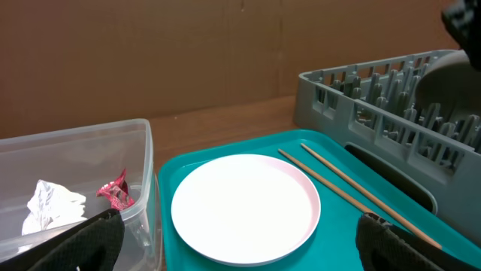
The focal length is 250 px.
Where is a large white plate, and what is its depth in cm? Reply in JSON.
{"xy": [246, 202], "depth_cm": 32.5}
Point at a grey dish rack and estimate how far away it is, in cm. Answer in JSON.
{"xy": [355, 100], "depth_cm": 38.1}
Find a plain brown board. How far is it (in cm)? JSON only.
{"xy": [107, 60], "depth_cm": 50.8}
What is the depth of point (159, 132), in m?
0.52
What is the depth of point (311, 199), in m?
0.31
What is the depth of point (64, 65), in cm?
48.9
